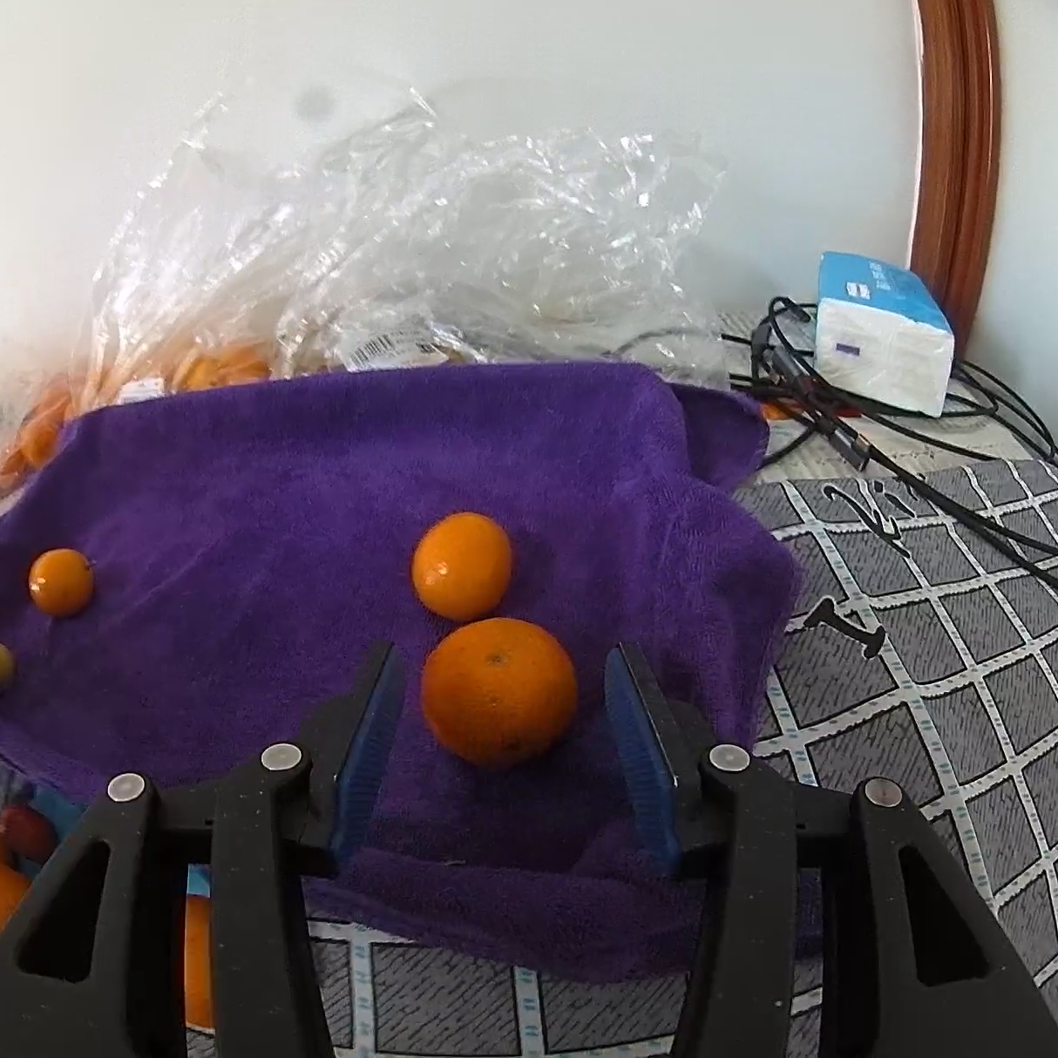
Q1. Which way would a fan aimed from the big orange at pixel <501, 681> at the tissue pack at pixel <884, 343> push the air, right or left as seen by the camera?
A1. right

Q2. If a pointer landed on the big orange at pixel <501, 681> when it was meant for the tissue pack at pixel <884, 343>, which direction would correct it, left or right?
A2. right

Q3. If a printer prints this photo starting from its top edge, which of the big orange at pixel <501, 681> or the tissue pack at pixel <884, 343> gets printed first?
A3. the tissue pack

